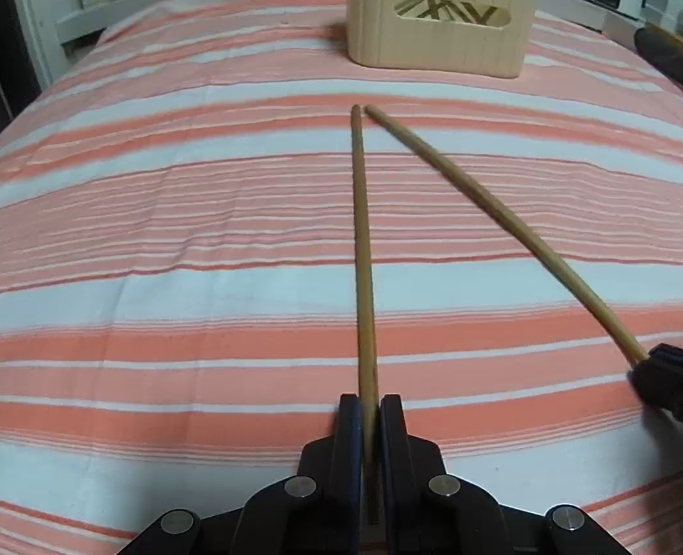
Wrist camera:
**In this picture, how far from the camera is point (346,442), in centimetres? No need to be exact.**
9 centimetres

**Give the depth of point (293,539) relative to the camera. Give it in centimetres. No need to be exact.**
6 centimetres

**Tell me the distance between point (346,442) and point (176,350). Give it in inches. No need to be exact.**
3 inches

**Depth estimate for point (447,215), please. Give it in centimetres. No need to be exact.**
18 centimetres

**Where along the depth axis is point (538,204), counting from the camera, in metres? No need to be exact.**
0.19 metres

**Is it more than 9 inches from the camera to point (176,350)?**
No

